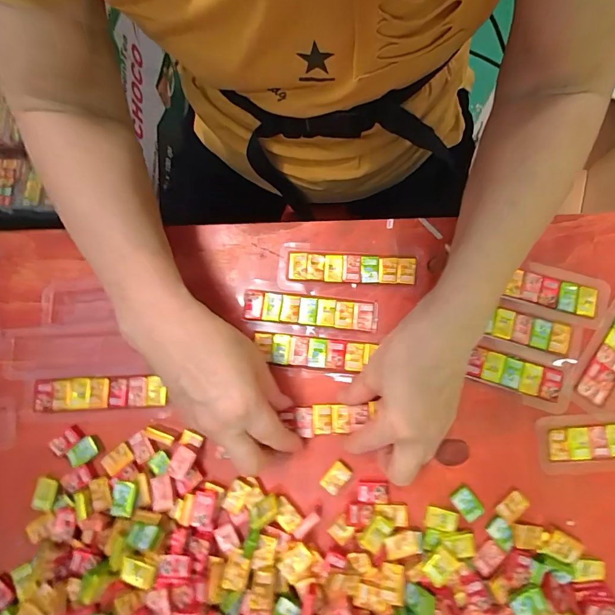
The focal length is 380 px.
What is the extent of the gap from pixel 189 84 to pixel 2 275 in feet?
0.861

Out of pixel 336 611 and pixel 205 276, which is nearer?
pixel 336 611

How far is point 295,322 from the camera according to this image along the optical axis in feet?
1.175

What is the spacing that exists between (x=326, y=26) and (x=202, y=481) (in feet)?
1.225

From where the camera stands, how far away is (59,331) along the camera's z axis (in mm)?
391

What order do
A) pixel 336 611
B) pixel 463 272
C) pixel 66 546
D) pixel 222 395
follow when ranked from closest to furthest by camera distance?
pixel 463 272 < pixel 222 395 < pixel 336 611 < pixel 66 546

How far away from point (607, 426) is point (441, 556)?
0.584 feet

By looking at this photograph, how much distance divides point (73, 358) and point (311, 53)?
0.349 m

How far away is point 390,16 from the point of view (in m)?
0.219

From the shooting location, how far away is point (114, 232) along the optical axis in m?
0.295

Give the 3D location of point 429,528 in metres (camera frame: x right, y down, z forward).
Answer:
(0.105, 0.183, 0.324)

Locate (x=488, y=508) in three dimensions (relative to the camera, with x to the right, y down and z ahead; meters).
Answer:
(0.157, 0.170, 0.322)

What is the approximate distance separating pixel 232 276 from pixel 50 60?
0.685 ft

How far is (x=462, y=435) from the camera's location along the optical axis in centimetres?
33.7

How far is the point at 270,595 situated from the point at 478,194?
34.7 cm

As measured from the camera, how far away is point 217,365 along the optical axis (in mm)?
283

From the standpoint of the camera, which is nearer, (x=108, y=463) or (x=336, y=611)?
(x=336, y=611)

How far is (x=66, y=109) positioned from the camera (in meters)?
0.299

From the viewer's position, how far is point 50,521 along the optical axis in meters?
0.362

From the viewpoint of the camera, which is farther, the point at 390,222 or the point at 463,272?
the point at 390,222

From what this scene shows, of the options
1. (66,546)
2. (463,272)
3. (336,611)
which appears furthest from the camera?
(66,546)

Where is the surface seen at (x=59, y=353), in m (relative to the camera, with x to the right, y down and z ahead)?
(-0.231, 0.041, 0.389)

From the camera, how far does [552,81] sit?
9.75 inches
